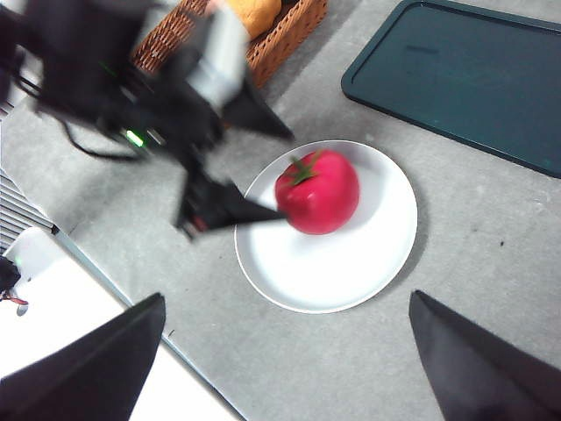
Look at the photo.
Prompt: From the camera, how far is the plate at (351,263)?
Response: ~0.376 m.

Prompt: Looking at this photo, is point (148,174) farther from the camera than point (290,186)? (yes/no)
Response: Yes.

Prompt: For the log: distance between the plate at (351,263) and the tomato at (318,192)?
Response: ~0.084 m.

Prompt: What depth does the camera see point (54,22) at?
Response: ~0.226 m.

